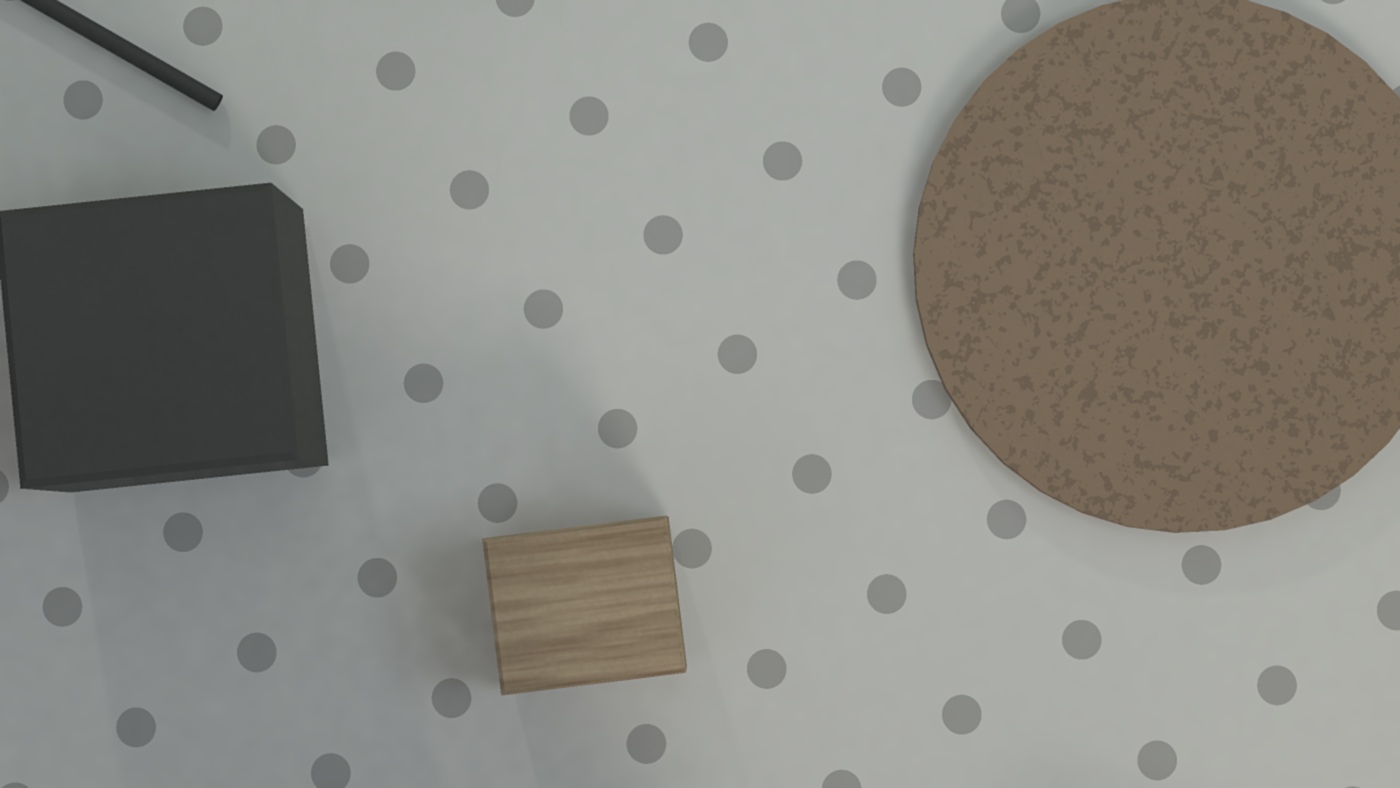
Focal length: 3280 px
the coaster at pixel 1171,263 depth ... 20.7 inches.
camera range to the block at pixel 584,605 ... 19.6 inches.
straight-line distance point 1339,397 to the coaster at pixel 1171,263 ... 1.3 inches.
